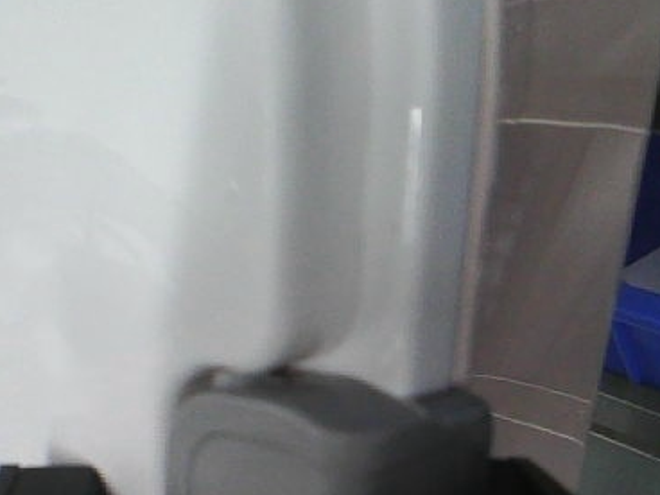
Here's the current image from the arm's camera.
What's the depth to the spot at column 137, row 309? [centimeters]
10.0 cm.
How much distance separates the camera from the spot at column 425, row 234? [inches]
3.5 in.
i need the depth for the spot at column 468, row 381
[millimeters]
96 mm.
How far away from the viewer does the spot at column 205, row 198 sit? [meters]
0.089 m.
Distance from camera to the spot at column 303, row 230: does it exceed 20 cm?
No.
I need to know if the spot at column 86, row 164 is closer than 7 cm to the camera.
No.
